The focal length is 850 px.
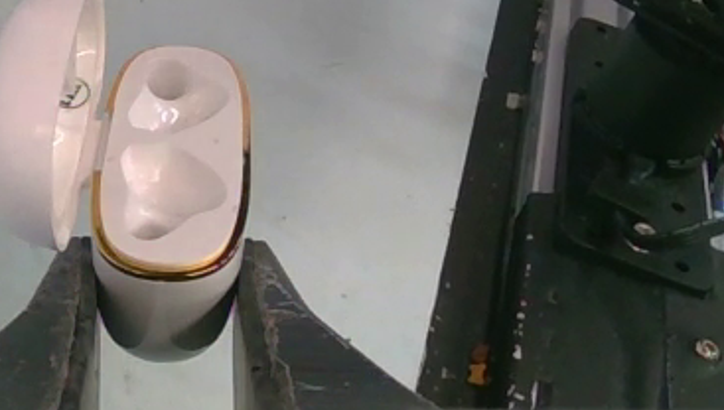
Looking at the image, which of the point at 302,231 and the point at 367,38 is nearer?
the point at 302,231

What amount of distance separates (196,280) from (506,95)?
413 millimetres

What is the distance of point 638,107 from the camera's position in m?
0.431

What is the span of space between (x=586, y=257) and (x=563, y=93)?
11.9 cm

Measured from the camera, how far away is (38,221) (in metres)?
0.106

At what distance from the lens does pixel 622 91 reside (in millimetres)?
433

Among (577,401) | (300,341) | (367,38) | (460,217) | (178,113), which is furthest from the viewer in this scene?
(367,38)

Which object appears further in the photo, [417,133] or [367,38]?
[367,38]

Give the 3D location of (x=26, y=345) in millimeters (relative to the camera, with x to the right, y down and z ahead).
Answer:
(-39, 17, 94)

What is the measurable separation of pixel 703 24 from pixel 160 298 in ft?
1.050

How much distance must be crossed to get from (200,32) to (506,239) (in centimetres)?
18.7

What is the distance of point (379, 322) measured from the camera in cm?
34.8

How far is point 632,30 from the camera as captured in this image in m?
0.428

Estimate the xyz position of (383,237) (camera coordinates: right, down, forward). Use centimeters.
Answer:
(0.7, 1.4, 38.1)

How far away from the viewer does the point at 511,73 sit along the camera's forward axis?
0.525 m

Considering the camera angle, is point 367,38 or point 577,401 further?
point 367,38

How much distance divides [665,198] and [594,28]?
0.143 metres

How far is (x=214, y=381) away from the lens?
0.306 m

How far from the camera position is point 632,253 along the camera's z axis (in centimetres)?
40.5

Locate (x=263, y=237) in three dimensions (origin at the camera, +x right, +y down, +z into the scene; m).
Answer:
(-0.043, 0.014, 0.360)

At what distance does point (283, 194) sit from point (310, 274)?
0.148 feet

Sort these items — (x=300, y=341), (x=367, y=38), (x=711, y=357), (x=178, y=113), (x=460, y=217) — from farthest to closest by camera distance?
(x=367, y=38) > (x=460, y=217) > (x=711, y=357) > (x=178, y=113) > (x=300, y=341)

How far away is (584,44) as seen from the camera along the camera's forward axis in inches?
20.39
